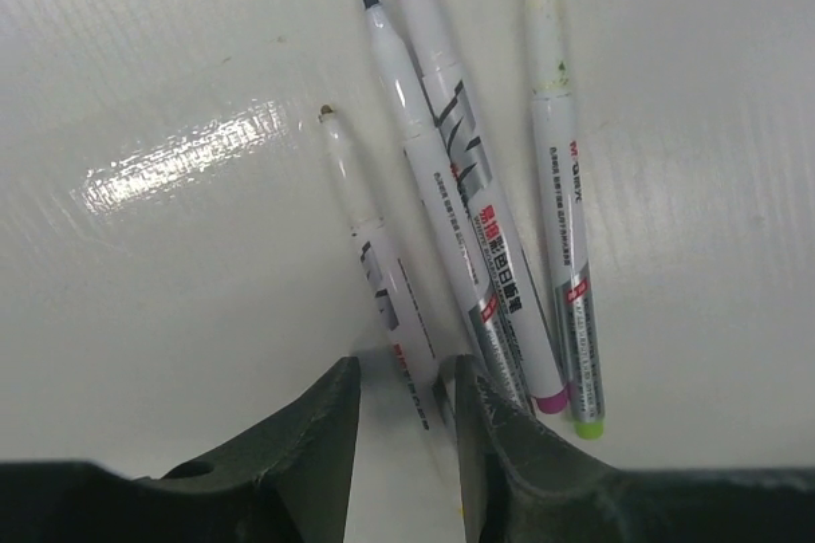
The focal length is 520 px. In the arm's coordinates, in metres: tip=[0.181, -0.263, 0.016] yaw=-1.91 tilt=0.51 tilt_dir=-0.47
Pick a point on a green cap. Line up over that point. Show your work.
Green cap: at (587, 429)
Spot straight below the gripper: (406, 367)
Error right in the picture ≈ 0.054 m
Error up in the picture ≈ -0.021 m
Picture right, in the arm's axes = (cos(yaw), sin(yaw)) = (cos(-1.91), sin(-1.91)) = (-0.333, -0.943)
Picture up, in the arm's axes = (-sin(yaw), cos(yaw)) = (0.943, -0.333)
Move = error right × picture right + error up × picture up = 0.054 × (-0.333, -0.943) + (-0.021) × (0.943, -0.333) = (-0.038, -0.044) m
New position = tip + move = (0.181, -0.263) + (-0.038, -0.044) = (0.143, -0.307) m
Distance to move = √((-0.038)² + (-0.044)²) = 0.058 m
Lined up before the move (within 0.02 m)? 0.058 ≥ 0.02, so no
